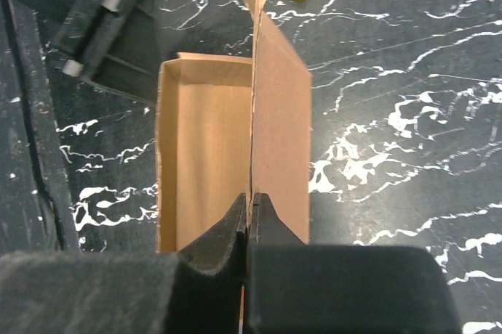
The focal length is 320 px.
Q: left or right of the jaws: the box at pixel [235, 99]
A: Left.
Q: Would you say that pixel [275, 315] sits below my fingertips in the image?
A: Yes.
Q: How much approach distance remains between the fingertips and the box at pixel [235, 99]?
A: ~138 mm.
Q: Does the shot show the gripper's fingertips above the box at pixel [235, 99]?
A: No.
